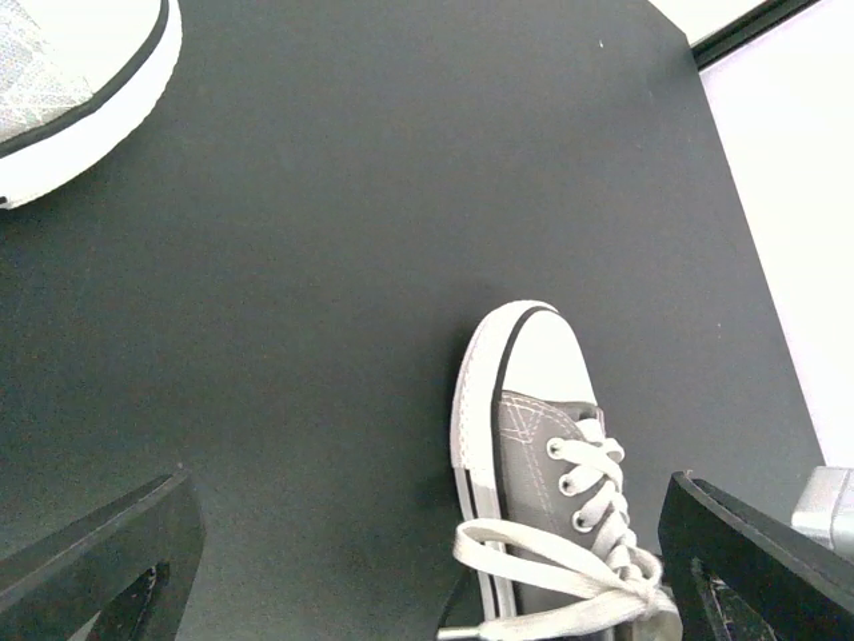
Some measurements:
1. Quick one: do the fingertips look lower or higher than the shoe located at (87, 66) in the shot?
lower
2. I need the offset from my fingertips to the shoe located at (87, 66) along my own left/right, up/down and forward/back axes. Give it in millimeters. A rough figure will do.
left by 97 millimetres / up by 74 millimetres / forward by 87 millimetres
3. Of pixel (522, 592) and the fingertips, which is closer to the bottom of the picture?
pixel (522, 592)
